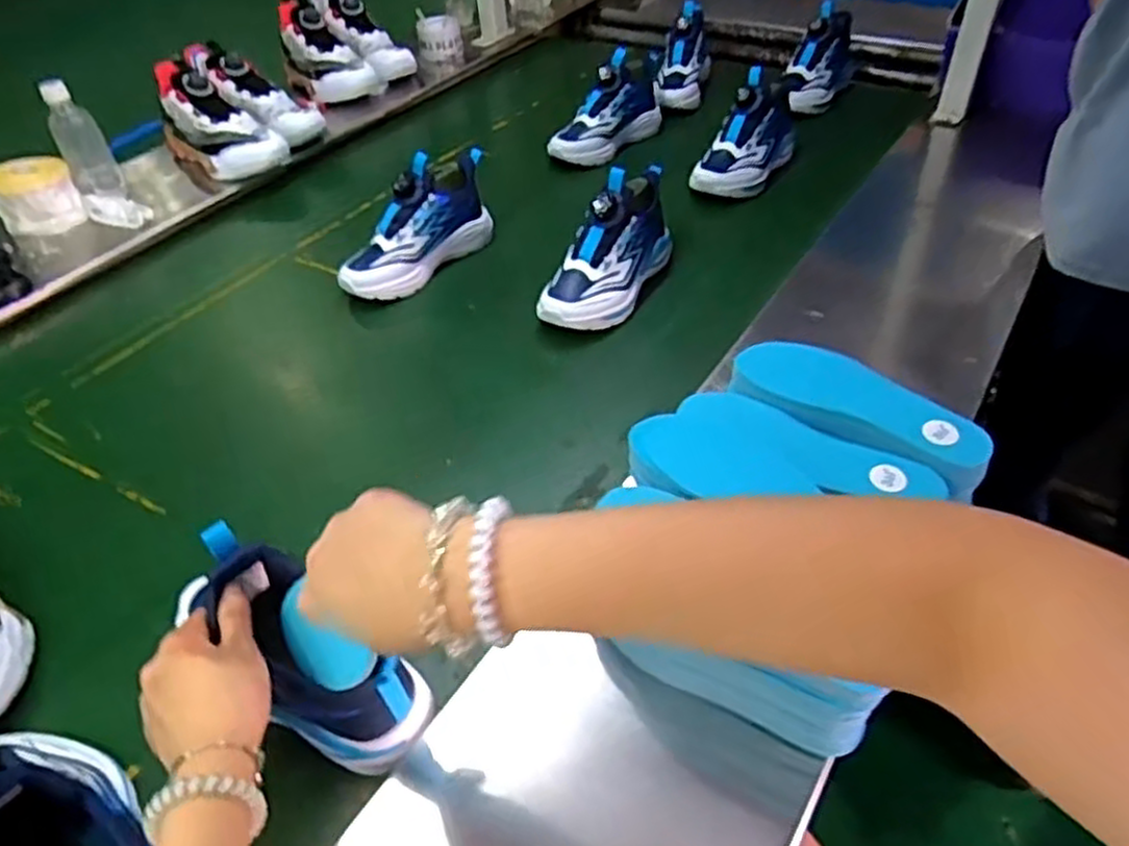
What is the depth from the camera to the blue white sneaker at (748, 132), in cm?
106.4
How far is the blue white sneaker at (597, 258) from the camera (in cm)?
89.1
